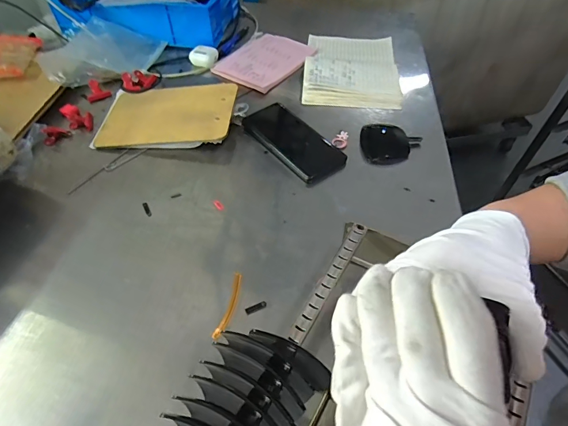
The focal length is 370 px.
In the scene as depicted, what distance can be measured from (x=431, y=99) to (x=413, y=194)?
0.211 metres

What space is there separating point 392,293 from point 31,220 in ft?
1.590

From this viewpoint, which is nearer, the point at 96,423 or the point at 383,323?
the point at 383,323

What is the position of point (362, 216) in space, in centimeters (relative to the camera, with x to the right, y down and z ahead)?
(10.3, 0.5, 49.0)

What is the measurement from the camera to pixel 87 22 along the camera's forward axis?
2.391ft

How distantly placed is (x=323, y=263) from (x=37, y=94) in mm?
552

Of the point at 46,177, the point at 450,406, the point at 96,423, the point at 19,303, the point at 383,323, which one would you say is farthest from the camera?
the point at 46,177

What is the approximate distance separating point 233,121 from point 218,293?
29.6 centimetres

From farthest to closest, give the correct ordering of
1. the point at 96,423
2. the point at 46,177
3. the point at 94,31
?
the point at 94,31
the point at 46,177
the point at 96,423

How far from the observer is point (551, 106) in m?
1.675

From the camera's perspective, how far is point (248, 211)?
499 millimetres

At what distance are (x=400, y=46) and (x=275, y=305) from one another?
24.91 inches

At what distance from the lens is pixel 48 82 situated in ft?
2.093

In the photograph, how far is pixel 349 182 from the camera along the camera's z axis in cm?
53.0

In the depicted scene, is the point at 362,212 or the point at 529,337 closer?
the point at 529,337

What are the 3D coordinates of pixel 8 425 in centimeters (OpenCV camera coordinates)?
(-24.6, 18.9, 33.3)

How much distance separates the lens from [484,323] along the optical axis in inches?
6.49

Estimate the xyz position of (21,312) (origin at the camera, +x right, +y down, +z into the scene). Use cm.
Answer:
(-28.1, 10.7, 40.1)

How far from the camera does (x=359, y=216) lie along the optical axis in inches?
19.30

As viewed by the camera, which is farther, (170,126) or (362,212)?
(170,126)

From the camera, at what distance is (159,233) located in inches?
18.54

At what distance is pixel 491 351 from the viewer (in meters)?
0.157

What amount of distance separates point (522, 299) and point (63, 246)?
0.473 m
